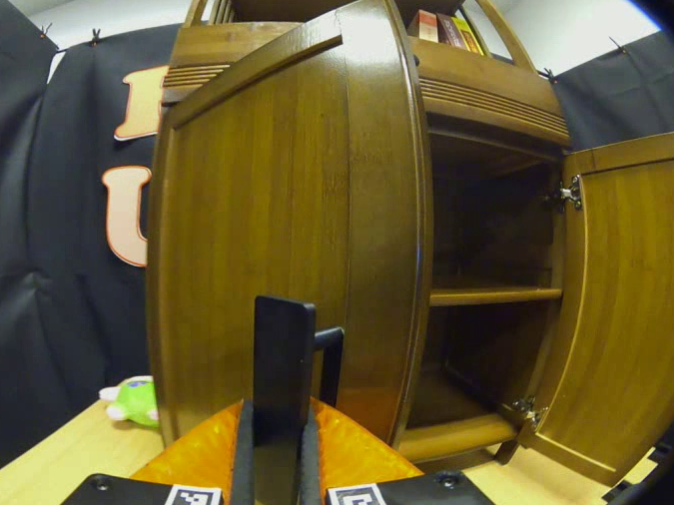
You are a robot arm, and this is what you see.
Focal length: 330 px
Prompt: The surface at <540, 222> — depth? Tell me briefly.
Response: About 0.448m from the camera.

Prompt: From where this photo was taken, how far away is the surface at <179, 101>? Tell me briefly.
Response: It's 0.269m away.

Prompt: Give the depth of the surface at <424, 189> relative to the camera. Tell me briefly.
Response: Around 0.144m.

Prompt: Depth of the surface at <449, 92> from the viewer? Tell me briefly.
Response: It's roughly 0.333m from the lens.

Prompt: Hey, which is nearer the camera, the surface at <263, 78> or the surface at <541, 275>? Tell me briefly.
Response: The surface at <263, 78> is the nearer one.

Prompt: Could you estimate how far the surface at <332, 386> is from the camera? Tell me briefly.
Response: Close to 0.155m.

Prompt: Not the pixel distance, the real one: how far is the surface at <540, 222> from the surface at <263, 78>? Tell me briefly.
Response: Around 0.467m.

